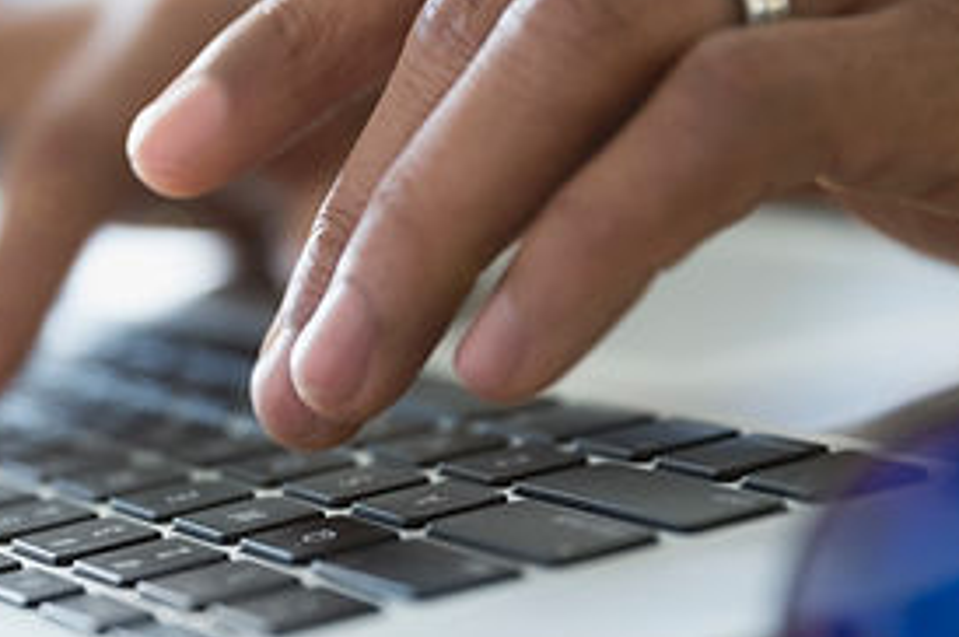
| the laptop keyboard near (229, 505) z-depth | 18.2 inches |
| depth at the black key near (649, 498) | 17.1 inches |
